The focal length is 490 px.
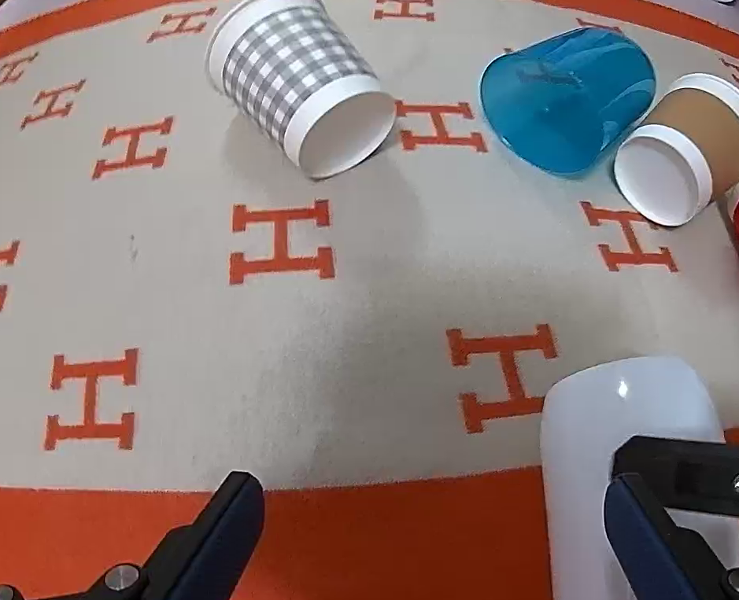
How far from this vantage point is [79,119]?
25.9cm

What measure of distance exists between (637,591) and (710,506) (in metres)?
0.033

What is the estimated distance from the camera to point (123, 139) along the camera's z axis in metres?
0.247

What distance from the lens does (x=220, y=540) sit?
8.8 cm

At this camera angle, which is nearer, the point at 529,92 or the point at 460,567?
the point at 460,567

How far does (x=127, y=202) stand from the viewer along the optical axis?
22.3 cm

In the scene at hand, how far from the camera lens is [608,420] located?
13.0 centimetres

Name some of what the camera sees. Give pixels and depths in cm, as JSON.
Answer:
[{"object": "orange-and-beige cloth", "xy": [272, 329], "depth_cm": 19.0}]

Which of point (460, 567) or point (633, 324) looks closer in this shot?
point (460, 567)

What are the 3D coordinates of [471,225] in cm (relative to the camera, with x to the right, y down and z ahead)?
(4.6, -3.5, 21.9)

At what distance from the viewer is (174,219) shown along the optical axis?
217mm

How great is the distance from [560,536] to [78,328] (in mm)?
208

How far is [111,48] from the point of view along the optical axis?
303 millimetres

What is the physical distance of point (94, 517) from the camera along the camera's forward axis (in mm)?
150

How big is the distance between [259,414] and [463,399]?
0.253 feet

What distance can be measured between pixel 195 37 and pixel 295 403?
28.4cm

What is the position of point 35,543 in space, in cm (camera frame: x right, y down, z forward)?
(-13.8, 9.1, 14.2)

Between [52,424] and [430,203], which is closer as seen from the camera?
[52,424]
